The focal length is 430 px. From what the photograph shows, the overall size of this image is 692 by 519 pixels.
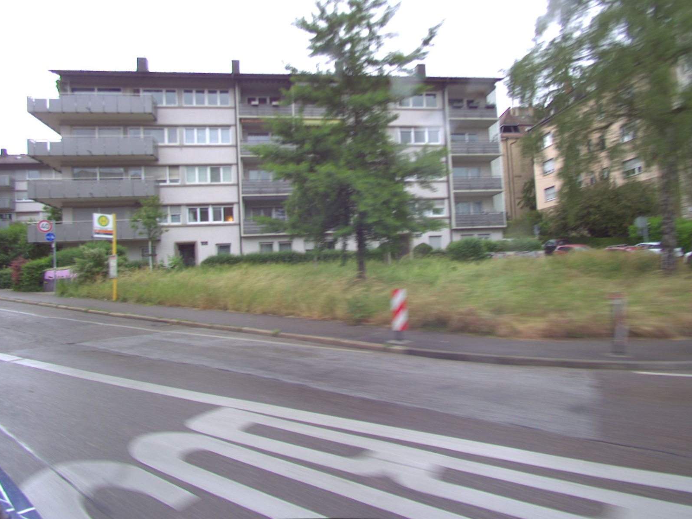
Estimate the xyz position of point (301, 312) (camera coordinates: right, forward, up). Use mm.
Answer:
(-1050, 10066, -1212)

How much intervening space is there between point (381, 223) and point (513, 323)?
5956mm

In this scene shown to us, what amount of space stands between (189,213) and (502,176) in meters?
24.2

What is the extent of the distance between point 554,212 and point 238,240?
3430 centimetres

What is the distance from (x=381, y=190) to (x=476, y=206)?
25.5 metres

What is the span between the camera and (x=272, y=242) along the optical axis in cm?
3202

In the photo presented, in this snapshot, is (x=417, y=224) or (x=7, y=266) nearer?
(x=417, y=224)

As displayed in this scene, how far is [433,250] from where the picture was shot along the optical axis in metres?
32.1

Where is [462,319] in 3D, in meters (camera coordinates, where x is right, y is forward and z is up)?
(2.34, 8.74, -1.17)

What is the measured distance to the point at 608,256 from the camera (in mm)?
19772

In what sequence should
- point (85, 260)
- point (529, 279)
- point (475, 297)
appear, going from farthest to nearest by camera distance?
1. point (85, 260)
2. point (529, 279)
3. point (475, 297)

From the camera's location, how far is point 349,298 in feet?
34.9

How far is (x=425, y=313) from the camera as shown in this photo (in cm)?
912

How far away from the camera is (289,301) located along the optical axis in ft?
38.1

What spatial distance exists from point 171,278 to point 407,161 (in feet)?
29.5

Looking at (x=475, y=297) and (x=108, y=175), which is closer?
(x=475, y=297)

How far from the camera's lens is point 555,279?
40.1ft

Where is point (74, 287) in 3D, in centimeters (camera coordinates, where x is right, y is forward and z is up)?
(-1214, 1895, -121)

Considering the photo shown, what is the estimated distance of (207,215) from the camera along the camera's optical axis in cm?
3528

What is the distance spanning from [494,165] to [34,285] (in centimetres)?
3234

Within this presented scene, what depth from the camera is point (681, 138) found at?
1288 cm

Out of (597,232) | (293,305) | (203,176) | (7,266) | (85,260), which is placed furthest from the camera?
(597,232)

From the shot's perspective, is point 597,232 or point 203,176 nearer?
point 203,176
